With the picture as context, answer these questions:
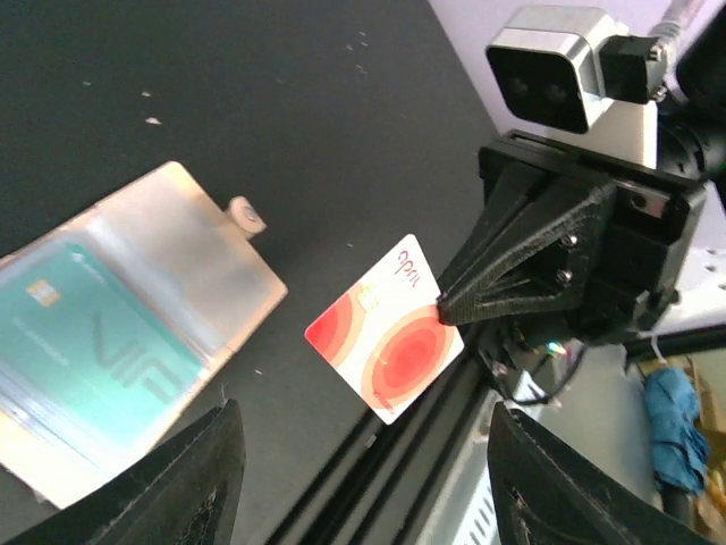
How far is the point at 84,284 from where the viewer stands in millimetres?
205

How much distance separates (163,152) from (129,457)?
0.167 metres

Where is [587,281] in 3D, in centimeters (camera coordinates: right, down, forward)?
(10.5, 0.2, 20.7)

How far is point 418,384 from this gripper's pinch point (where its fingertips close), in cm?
10.8

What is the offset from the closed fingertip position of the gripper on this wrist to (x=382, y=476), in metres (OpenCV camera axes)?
(0.012, 0.104, 0.207)

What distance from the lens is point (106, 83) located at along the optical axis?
0.815 ft

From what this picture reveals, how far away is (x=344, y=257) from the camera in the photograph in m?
0.342

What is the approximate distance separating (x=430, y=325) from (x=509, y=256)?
0.142ft

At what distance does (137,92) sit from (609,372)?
69.6cm

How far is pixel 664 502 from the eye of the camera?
0.639 metres

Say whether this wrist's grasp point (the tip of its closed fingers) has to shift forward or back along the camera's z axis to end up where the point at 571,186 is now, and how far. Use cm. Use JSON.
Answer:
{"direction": "forward", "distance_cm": 9.1}

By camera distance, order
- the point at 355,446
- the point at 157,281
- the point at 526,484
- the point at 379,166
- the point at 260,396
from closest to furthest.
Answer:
the point at 526,484 → the point at 157,281 → the point at 260,396 → the point at 355,446 → the point at 379,166

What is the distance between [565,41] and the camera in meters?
0.153

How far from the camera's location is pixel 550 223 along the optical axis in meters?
0.181

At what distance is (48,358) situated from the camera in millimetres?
186

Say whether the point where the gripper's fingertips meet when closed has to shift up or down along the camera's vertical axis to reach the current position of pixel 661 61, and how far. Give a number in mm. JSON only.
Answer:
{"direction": "up", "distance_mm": 105}

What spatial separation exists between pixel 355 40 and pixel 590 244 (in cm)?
35.4

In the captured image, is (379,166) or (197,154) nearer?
(197,154)

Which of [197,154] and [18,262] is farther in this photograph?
[197,154]

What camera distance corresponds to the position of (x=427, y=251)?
1.385ft

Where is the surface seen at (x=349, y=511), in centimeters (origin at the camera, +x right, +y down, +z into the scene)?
(-0.9, 14.7, 27.6)

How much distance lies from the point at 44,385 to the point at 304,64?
309 millimetres

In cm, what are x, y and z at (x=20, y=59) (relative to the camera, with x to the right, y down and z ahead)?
(-17.2, -10.9, 22.1)

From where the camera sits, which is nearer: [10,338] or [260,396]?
[10,338]

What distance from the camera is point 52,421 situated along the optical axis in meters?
0.182

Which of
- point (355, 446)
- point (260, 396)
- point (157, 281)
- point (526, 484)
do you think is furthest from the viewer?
point (355, 446)

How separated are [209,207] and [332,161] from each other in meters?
0.130
